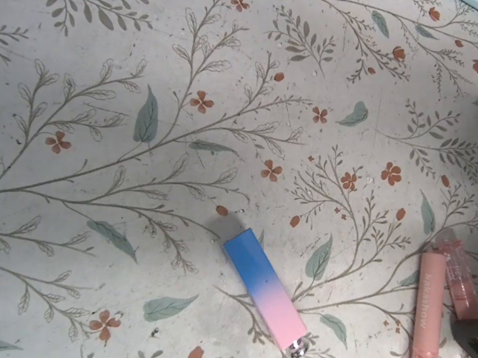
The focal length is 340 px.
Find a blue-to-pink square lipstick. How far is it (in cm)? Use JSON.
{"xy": [264, 293], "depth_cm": 20.1}
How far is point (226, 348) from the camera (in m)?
0.210
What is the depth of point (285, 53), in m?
0.246
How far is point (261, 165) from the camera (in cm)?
23.1
